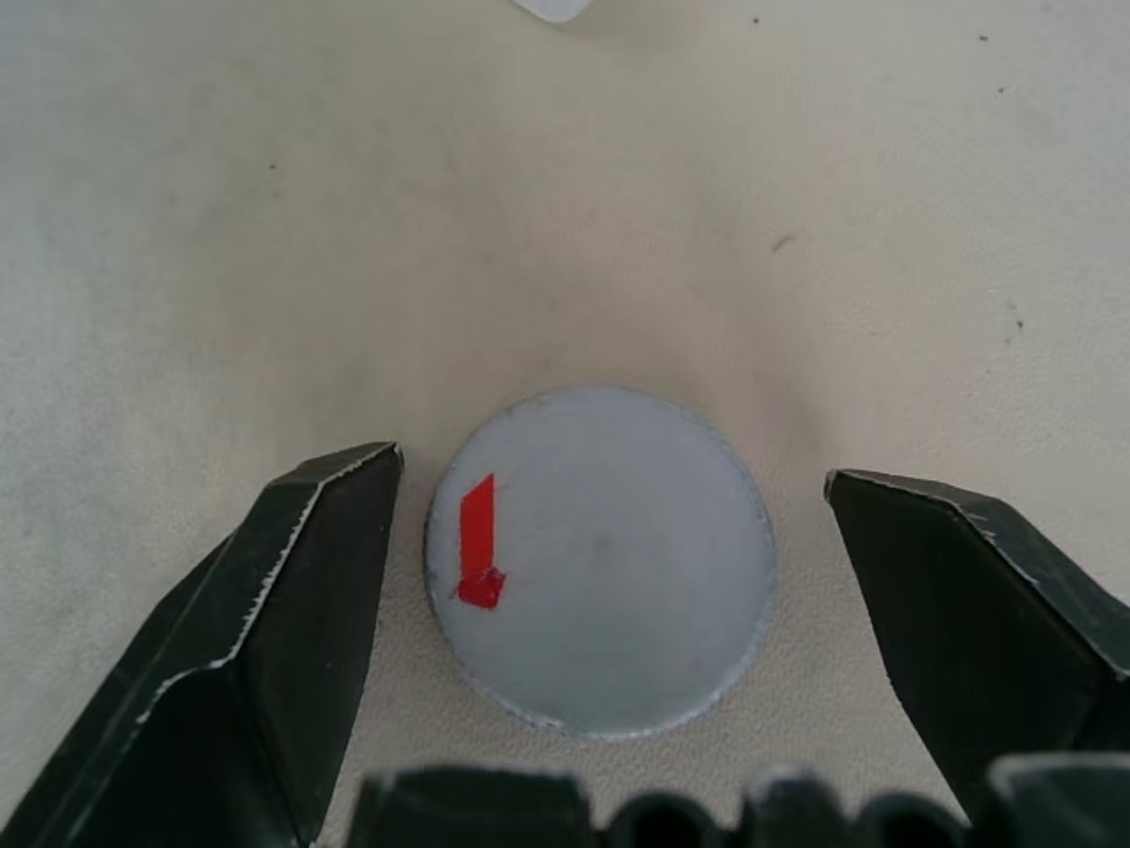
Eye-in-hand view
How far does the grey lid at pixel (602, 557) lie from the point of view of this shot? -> 8.9 centimetres
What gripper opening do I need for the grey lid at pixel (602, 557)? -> 4.8 centimetres
